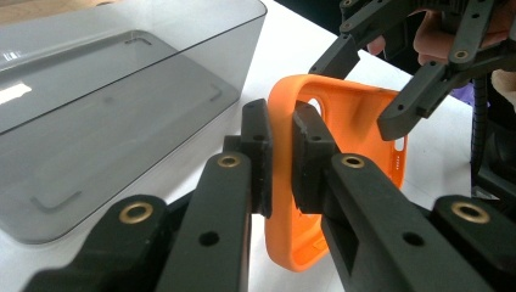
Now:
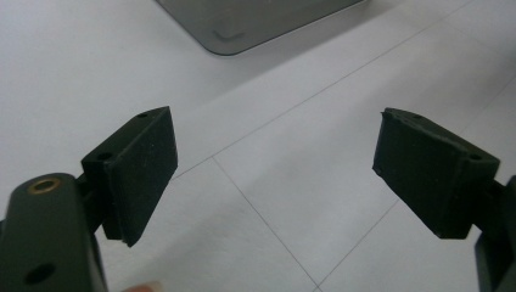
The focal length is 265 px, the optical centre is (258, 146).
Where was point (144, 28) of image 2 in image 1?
out of view
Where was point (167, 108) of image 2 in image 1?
out of view
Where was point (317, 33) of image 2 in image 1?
[179, 164]
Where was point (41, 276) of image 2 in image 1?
on the gripper
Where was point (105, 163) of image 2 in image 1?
on the gripper
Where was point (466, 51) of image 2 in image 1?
hidden
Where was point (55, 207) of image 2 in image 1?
on the gripper
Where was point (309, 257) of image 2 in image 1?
out of view
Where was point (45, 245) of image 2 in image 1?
on the gripper
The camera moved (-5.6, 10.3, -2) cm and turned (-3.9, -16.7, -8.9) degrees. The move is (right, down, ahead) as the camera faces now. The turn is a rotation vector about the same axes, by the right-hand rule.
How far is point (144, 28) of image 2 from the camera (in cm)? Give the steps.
In image 1: out of view, so can't triangulate
Depth ≈ 22.4 cm
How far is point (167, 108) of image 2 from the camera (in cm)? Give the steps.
In image 1: out of view, so can't triangulate
Depth ≈ 10.1 cm
